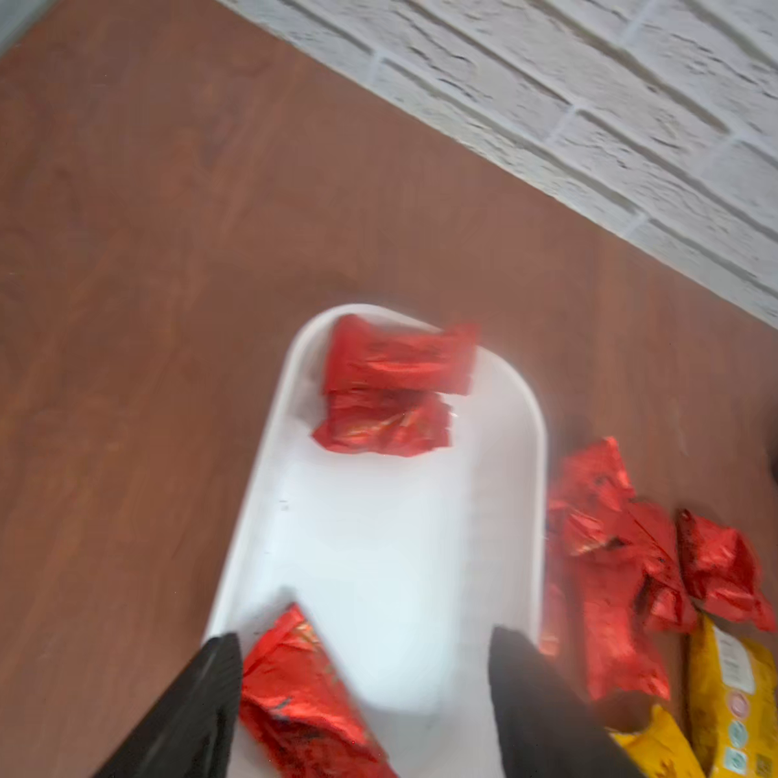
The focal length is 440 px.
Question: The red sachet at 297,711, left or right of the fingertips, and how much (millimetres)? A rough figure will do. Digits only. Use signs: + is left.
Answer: +38

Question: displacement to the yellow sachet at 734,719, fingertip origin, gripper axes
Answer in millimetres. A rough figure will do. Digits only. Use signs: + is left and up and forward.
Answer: [-242, -224, +103]

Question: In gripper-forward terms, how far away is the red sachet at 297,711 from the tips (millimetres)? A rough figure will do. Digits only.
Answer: 68

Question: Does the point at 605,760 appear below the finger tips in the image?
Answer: yes

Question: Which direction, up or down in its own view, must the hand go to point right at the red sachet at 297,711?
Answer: down

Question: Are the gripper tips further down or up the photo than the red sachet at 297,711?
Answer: up

